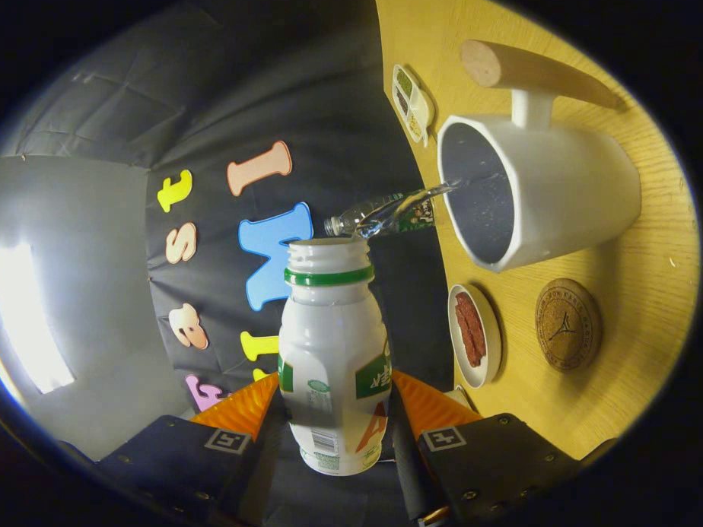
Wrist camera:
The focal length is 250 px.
The distance between the lens and the white plastic bottle at (333, 345) is 9.1 cm.
The 3D distance between the white plastic bottle at (333, 345) and the spot at pixel (424, 104) comes to 47.8 cm.
From the look of it, the spot at pixel (259, 213) is 78.8 cm from the camera.
